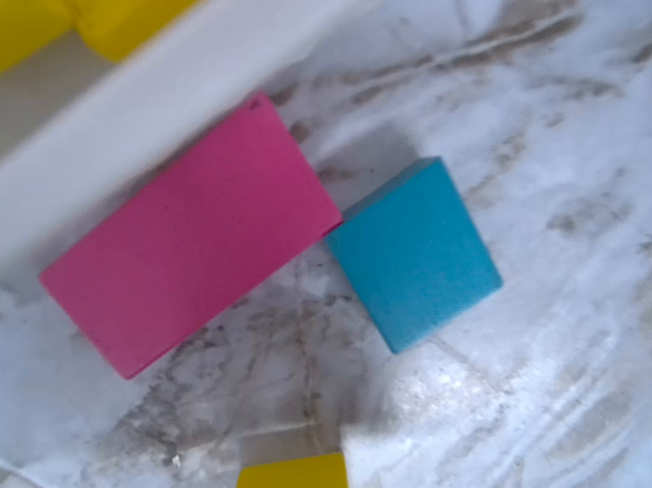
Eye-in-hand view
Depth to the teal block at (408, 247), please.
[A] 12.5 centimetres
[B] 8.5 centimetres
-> [B] 8.5 centimetres
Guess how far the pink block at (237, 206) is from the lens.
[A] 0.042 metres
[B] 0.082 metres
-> [B] 0.082 metres
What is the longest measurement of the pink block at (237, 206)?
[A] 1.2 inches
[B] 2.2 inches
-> [B] 2.2 inches
